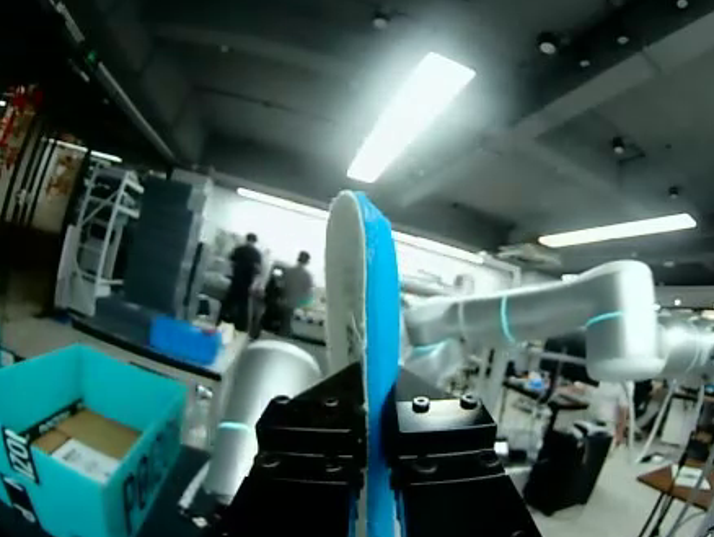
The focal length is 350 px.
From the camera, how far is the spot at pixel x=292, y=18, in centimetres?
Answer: 197.6 cm
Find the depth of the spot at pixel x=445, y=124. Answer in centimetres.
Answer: 287.1 cm
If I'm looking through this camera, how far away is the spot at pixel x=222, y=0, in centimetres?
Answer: 183.0 cm
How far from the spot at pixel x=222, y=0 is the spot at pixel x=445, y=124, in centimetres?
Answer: 220.6 cm
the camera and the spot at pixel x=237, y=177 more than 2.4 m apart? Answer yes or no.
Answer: yes
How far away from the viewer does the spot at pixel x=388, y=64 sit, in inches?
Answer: 90.4 in
